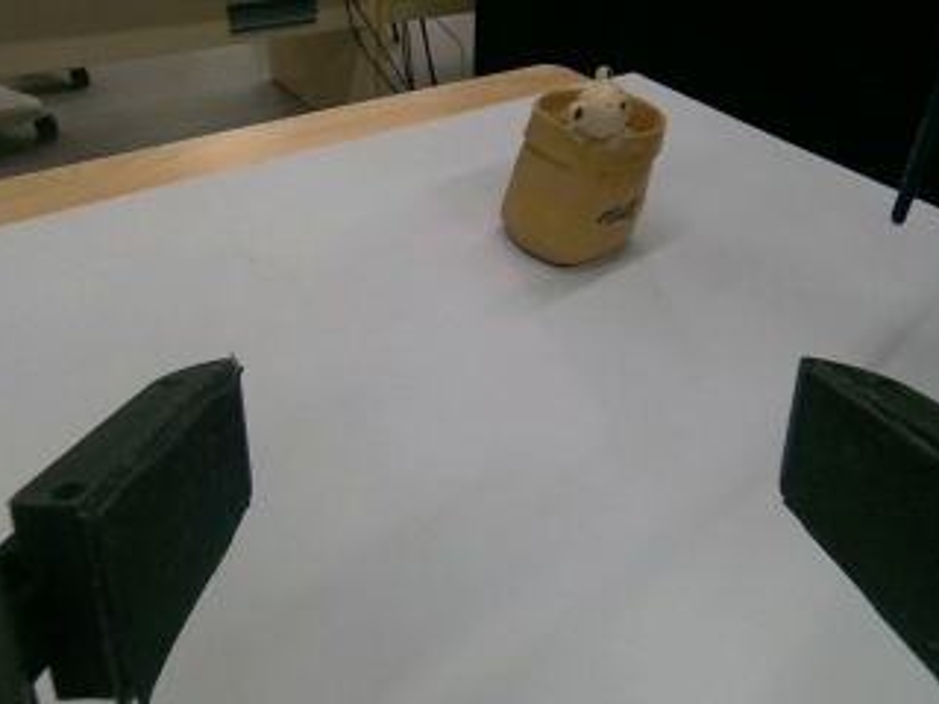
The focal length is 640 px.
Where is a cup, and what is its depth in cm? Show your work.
Position in the image: (582, 177)
Edges: (551, 263), (612, 80)
Apparent size = √((612 − 551)² + (263 − 80)²) = 193 px
Actual size ≈ 10.0 cm
Distance from the camera = focal length × actual size / apparent size = 640 × 10.0 / 193 = 33.2 cm
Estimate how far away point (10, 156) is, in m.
1.574
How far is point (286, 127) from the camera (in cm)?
50.9
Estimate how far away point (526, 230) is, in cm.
36.0
